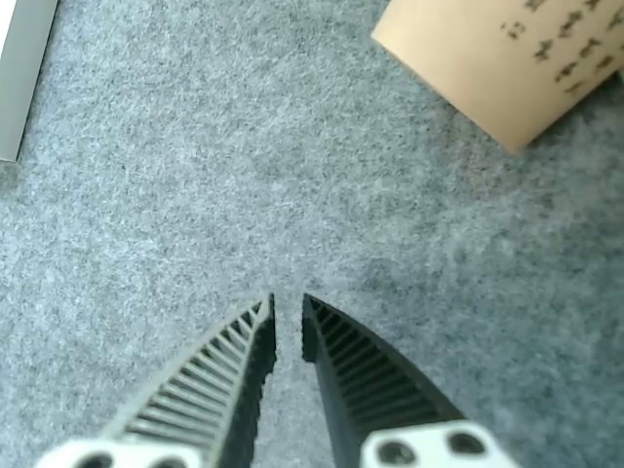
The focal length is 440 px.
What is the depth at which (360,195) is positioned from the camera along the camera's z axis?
0.16m

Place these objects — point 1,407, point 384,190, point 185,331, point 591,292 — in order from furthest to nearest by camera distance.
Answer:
point 1,407 → point 185,331 → point 384,190 → point 591,292

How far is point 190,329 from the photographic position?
178 millimetres

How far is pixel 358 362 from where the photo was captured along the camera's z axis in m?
0.10

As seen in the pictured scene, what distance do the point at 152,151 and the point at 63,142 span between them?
62mm

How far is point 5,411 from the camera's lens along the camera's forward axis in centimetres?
21.4

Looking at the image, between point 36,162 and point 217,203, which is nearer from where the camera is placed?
point 217,203

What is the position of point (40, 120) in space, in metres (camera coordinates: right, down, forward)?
(-0.147, -0.063, 0.241)

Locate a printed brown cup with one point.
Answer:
(507, 58)

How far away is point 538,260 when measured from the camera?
0.13 metres

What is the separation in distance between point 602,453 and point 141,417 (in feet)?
0.38

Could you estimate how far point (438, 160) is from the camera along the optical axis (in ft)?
0.48

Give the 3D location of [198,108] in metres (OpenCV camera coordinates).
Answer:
(-0.049, -0.056, 0.195)

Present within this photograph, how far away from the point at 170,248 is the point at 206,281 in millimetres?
24

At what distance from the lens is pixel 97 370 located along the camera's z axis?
0.20 m

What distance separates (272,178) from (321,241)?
3.3cm

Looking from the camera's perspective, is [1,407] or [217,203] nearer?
[217,203]

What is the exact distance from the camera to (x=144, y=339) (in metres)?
0.19
